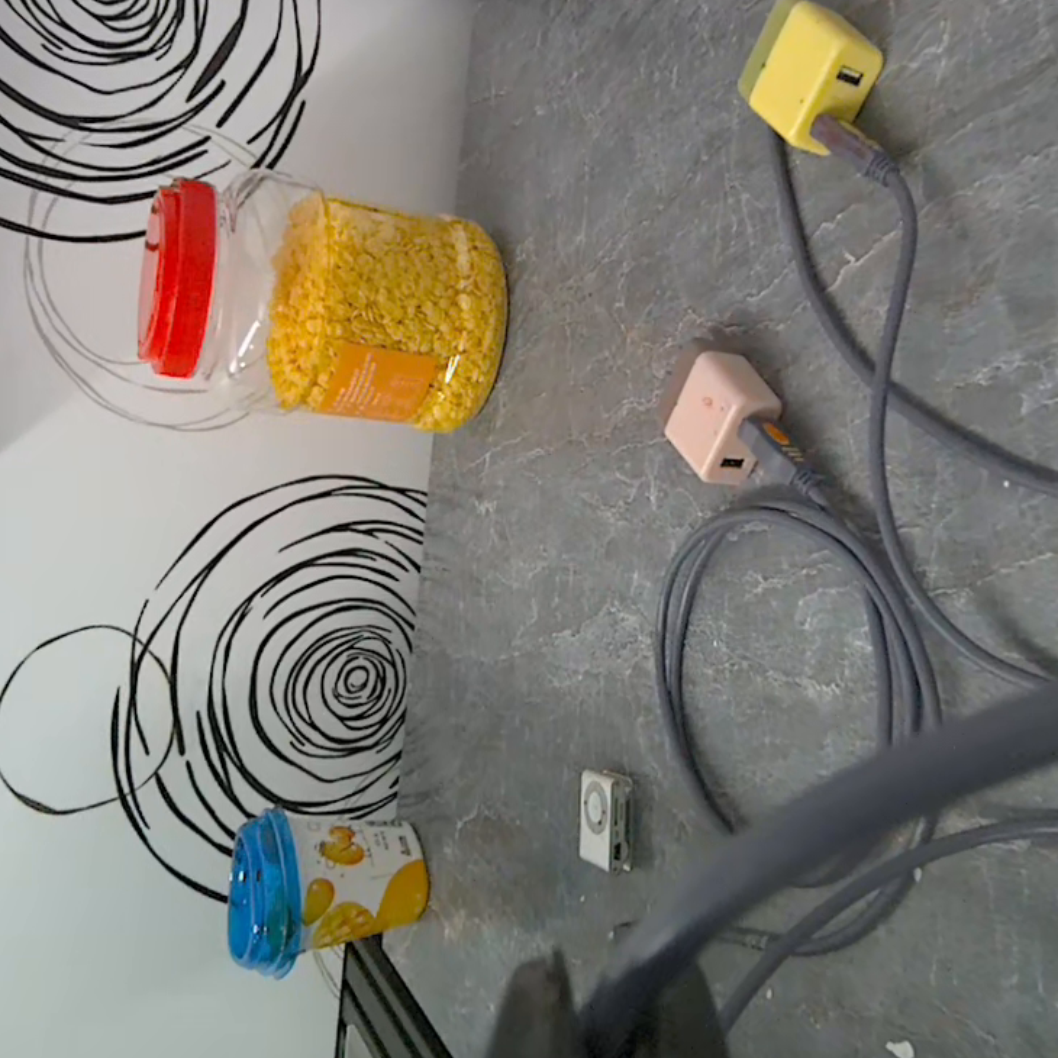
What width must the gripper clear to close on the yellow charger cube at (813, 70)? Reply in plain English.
My estimate is 47 millimeters.
